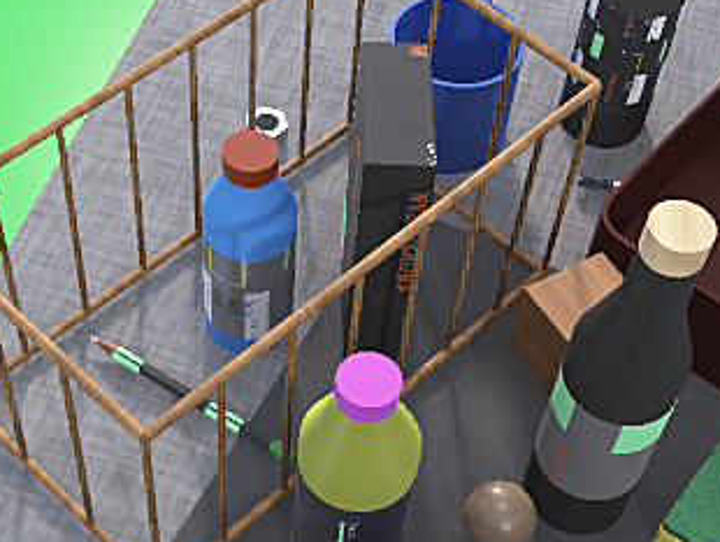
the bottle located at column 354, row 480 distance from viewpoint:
63.9 cm.
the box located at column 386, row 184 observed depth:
71.4 cm.
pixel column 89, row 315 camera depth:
84.0 cm.
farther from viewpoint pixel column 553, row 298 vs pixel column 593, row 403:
Pixel column 553, row 298.
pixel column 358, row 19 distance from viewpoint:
87.6 cm.
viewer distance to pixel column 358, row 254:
75.7 cm.
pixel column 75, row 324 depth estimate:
83.2 cm.
